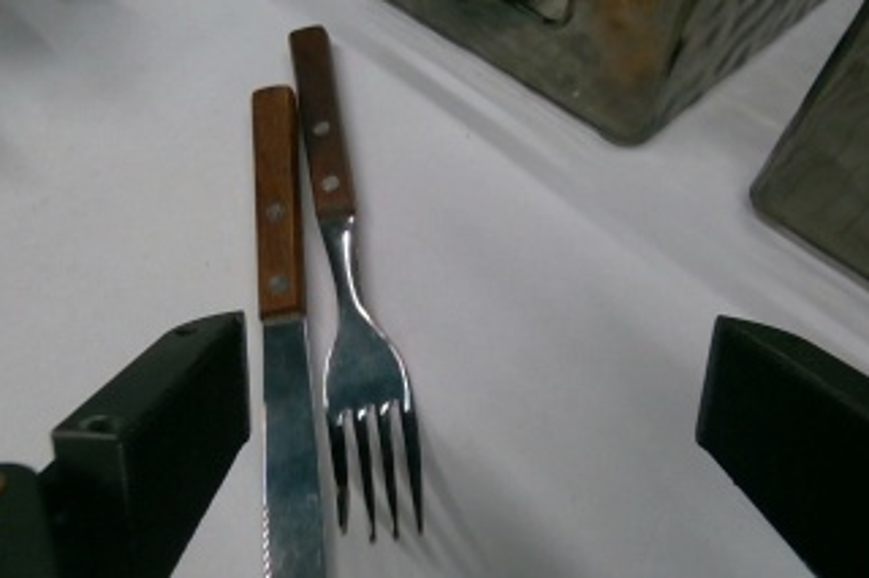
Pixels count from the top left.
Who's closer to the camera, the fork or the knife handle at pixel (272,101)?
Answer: fork
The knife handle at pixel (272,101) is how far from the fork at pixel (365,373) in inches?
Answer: 4.3
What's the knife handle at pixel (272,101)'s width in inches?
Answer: 0.6
